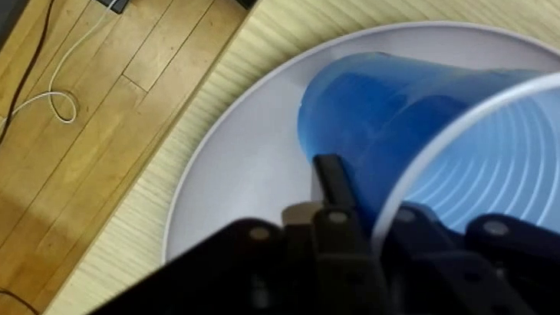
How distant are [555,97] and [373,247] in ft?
0.30

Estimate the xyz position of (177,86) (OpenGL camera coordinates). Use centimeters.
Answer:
(-18.5, 12.8, -100.0)

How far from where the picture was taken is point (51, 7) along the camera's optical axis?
937 mm

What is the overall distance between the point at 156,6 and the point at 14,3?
769 mm

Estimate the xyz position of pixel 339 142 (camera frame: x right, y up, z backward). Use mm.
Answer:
(18, 5, -179)

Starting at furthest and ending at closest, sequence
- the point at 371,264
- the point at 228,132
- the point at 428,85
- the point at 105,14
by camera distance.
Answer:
1. the point at 105,14
2. the point at 228,132
3. the point at 428,85
4. the point at 371,264

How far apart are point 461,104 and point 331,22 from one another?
156 mm

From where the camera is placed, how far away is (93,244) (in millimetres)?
300

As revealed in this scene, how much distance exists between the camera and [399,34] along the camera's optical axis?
0.910 ft

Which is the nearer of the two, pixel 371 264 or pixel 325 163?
pixel 371 264

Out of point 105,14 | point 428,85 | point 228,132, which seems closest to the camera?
point 428,85

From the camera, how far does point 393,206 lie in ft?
0.42

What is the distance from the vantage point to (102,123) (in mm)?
1010

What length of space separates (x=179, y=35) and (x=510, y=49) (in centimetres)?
76.7

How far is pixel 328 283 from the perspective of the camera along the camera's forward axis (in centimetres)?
9.8

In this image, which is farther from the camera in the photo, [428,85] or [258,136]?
[258,136]

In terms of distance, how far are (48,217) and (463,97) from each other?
3.427ft

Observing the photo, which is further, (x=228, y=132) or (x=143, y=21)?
(x=143, y=21)

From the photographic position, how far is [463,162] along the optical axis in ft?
0.71

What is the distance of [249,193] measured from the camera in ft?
0.97

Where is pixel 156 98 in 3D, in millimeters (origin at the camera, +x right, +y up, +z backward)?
(-225, 107, -1003)

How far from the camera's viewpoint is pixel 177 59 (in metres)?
0.98

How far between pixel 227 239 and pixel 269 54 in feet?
0.57
